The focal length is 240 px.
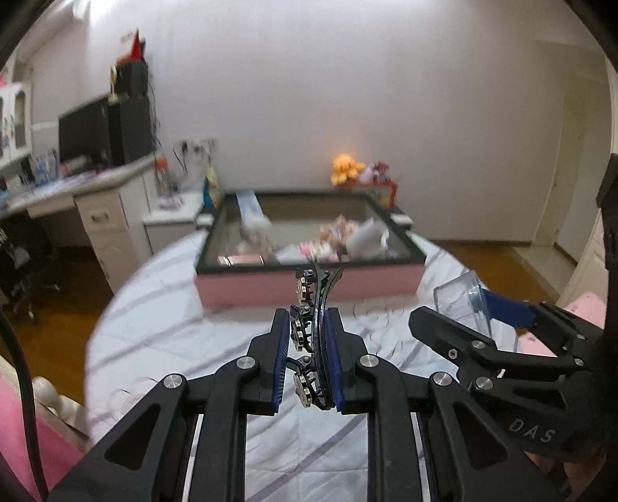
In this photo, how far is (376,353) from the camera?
21.4 centimetres

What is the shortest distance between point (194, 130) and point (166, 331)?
1.298 meters

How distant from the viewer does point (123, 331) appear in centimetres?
19.7

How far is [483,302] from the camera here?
11.1 centimetres

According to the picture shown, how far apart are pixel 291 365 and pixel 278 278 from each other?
151 mm

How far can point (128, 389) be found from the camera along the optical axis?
145 millimetres

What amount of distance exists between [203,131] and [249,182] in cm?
41.6

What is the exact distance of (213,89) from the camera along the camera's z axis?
1.031 m

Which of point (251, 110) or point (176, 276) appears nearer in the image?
point (176, 276)

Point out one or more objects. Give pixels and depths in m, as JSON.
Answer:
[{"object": "black hair clip", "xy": [311, 333], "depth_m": 0.111}]

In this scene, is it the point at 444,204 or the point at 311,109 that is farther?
the point at 444,204

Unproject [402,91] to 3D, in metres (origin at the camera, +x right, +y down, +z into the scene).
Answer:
(0.574, -0.974, 1.164)

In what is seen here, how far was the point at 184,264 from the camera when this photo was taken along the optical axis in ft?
1.023

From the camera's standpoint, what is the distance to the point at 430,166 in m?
1.449

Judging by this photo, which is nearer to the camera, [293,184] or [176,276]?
[176,276]

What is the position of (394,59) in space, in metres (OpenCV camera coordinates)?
(0.522, -1.156, 1.045)

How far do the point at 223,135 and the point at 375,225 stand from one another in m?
1.223

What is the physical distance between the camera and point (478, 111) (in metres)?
1.238
